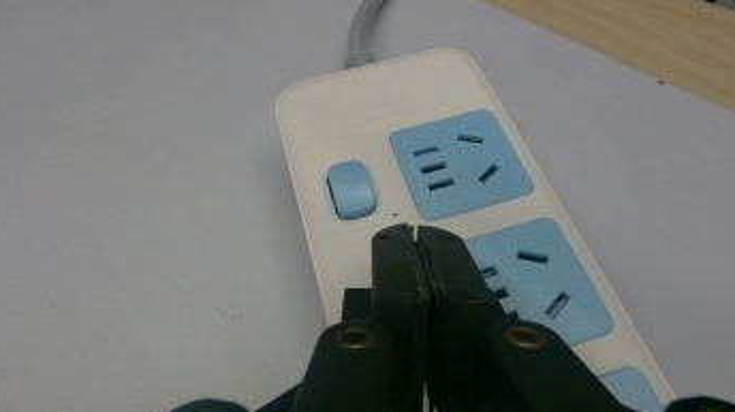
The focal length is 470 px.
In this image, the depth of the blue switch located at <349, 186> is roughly 13 centimetres.
